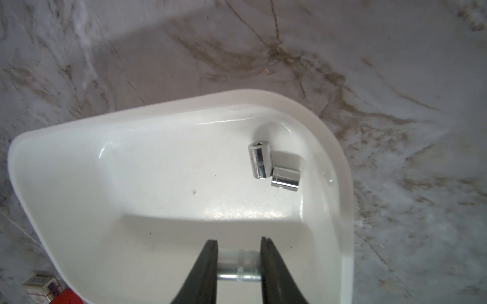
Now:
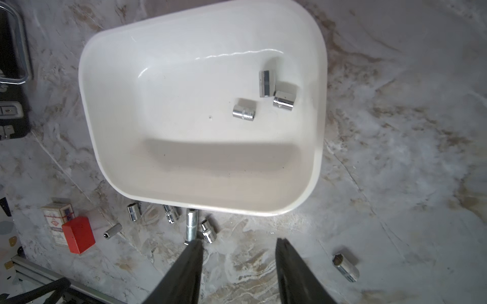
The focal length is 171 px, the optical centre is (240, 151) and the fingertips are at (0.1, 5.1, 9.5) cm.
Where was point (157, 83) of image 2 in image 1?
[125, 155]
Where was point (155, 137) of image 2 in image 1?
[135, 213]
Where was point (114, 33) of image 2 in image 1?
[42, 134]
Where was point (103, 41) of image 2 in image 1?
[32, 142]
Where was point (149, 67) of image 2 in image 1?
[110, 141]
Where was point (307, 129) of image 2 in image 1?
[320, 213]
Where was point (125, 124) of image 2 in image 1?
[93, 210]
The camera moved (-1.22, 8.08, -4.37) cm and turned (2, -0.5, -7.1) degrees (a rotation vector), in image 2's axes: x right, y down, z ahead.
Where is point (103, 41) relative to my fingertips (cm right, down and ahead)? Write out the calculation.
Match in image 1: (32, 142)
Lens distortion: small, but non-square pixels can throw off triangulation
Depth ≈ 16.8 cm
Right of the camera ≈ -13.4 cm
Down from the camera ≈ -10.1 cm
Offset = (right, down, depth) - fingertips = (-13.4, -10.1, 16.8) - (0.1, 5.1, 9.5) = (-13.5, -15.2, 7.3) cm
Between the fingers? no
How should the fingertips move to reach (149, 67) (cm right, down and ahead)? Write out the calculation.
Match in image 1: (110, 141)
Lens distortion: small, but non-square pixels can throw off triangulation
Depth ≈ 22.5 cm
Right of the camera ≈ -12.0 cm
Down from the camera ≈ -10.2 cm
Offset = (right, down, depth) - fingertips = (-12.0, -10.2, 22.5) - (0.1, 5.1, 9.5) = (-12.1, -15.3, 13.0) cm
Between the fingers? no
